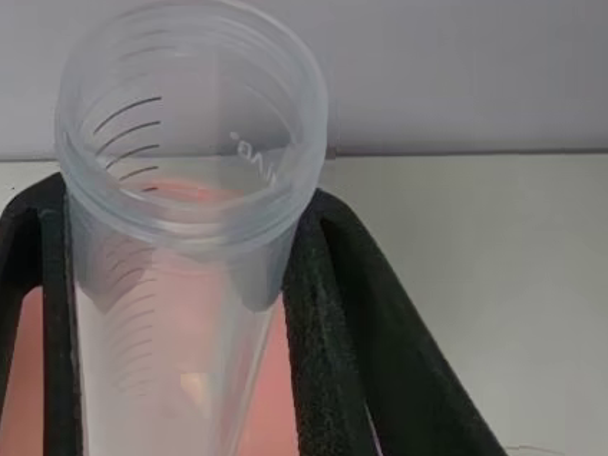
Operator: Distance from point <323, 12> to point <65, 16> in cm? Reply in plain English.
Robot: Looks like 9.9 cm.
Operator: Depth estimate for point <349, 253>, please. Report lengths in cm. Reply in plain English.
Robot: I'd say 11.5 cm.
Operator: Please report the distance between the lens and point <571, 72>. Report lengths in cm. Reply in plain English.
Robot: Point <571, 72> sits about 39.9 cm away.
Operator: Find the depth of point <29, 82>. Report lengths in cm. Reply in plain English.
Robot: The depth is 38.2 cm.
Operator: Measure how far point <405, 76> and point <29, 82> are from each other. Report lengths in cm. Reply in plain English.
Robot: Approximately 15.6 cm.
